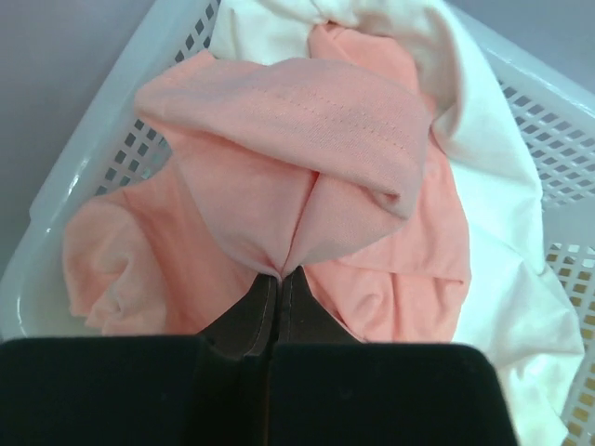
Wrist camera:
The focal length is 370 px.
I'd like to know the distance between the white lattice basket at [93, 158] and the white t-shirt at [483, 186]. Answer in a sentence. The distance from the white lattice basket at [93, 158] to the white t-shirt at [483, 186] is 26.0 centimetres.
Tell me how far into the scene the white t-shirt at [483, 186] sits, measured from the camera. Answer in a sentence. The white t-shirt at [483, 186] lies at roughly 27.6 centimetres from the camera.
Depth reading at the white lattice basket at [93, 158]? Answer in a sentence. The white lattice basket at [93, 158] sits 17.2 centimetres from the camera.
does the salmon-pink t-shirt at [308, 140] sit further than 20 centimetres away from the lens nope
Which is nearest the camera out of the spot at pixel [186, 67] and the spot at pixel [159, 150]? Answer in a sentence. Of the spot at pixel [186, 67] and the spot at pixel [159, 150], the shallower in depth is the spot at pixel [186, 67].
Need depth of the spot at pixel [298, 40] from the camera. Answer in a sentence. The z-distance from the camera to the spot at pixel [298, 40] is 20.6 centimetres.
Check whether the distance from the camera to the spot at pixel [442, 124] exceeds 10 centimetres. yep
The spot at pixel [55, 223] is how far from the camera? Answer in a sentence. From the lens, the spot at pixel [55, 223] is about 16.7 centimetres away.
